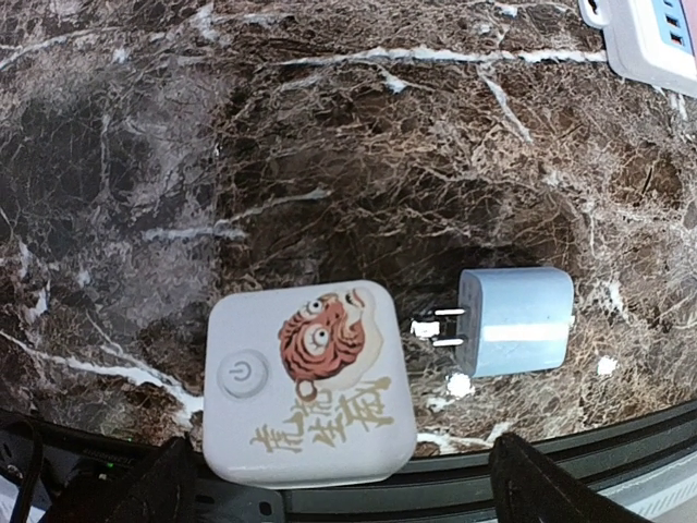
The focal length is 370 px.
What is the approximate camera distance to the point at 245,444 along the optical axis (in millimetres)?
93

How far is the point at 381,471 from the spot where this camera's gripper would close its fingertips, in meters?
0.010

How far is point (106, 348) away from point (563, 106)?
24.6 cm

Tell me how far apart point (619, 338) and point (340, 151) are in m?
0.176

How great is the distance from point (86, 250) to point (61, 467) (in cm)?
13.9

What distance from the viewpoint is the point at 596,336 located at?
16.1cm

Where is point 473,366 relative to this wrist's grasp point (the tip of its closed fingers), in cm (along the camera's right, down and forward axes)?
(5.0, -1.4, 4.3)

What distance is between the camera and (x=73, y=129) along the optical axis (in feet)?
0.449

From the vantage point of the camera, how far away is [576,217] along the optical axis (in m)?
0.151

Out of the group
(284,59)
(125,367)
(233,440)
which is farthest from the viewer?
(125,367)

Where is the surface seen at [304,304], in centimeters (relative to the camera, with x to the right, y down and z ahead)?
(-1.0, 1.3, 11.1)

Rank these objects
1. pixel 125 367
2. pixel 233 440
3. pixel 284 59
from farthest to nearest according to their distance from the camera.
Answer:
pixel 125 367
pixel 284 59
pixel 233 440

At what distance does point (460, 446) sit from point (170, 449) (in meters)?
0.144

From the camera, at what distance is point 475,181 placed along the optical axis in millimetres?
147

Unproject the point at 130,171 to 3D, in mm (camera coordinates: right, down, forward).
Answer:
(-91, -39, 142)

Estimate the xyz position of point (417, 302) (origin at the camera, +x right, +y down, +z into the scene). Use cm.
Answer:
(3.3, 1.7, 15.5)

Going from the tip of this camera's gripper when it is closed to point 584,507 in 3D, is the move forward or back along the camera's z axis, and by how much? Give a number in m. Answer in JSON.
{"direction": "back", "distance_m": 0.040}

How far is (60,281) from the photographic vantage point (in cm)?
14.9

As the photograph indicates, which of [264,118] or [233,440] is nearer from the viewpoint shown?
[233,440]

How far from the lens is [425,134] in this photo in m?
0.143

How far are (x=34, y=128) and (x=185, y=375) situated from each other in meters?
0.147

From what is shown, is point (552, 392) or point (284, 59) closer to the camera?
point (284, 59)

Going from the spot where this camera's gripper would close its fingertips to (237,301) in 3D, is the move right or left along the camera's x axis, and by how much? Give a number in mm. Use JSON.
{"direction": "left", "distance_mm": 35}

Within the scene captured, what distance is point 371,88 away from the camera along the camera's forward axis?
0.140 m

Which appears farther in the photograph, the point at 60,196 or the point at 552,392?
the point at 552,392

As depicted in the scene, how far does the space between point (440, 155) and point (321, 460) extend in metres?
0.120

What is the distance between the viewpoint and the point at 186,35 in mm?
132
